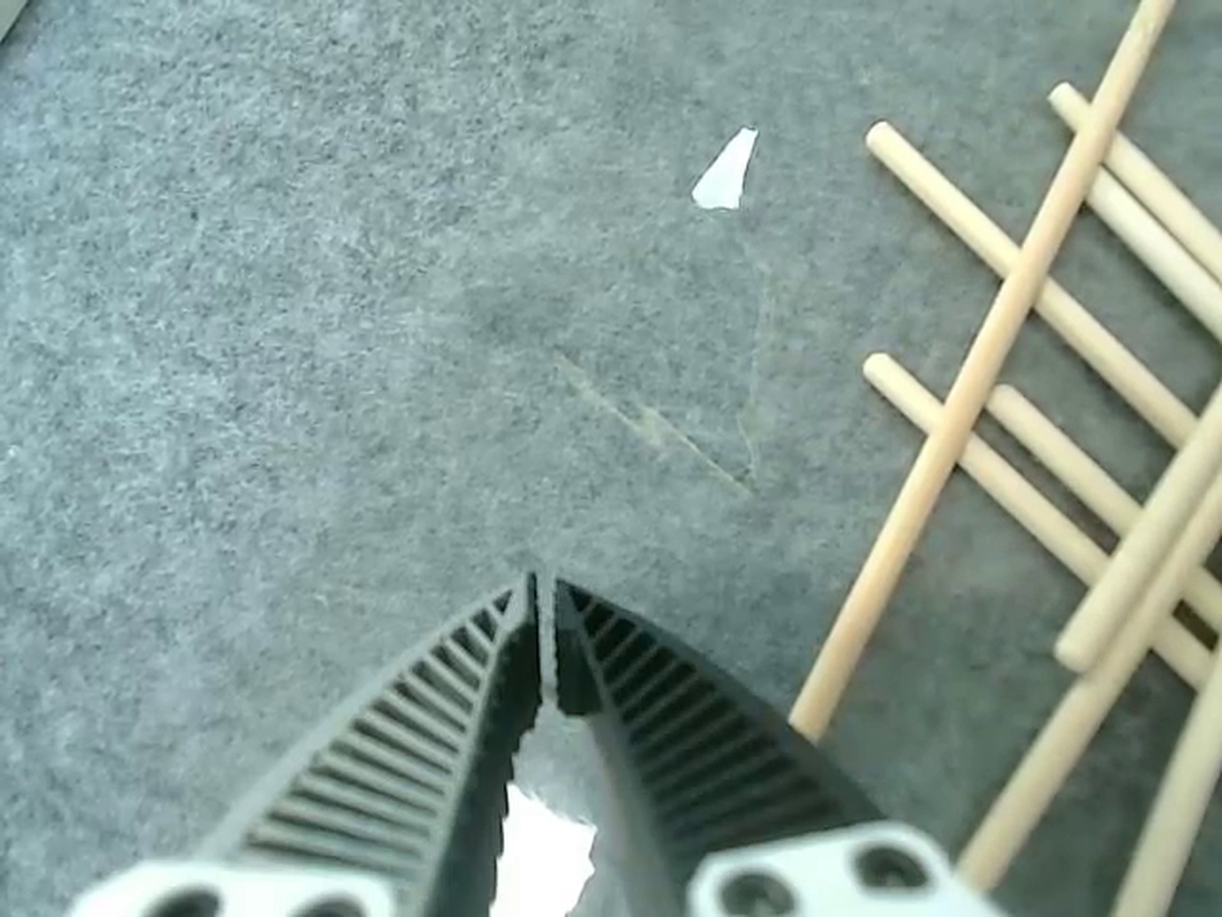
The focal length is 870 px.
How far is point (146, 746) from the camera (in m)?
0.14
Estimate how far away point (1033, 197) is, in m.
0.14
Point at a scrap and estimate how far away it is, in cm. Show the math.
Pixel: (726, 170)
Endpoints: (713, 209), (730, 141)
Span in pixels = √((730 - 713)² + (209 - 141)²) = 70 px
Physical span ≈ 1.2 cm
Distance = focal length × physical span / span in pixels = 870 × 1.2 / 70 = 14.9 cm
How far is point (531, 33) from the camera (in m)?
0.16
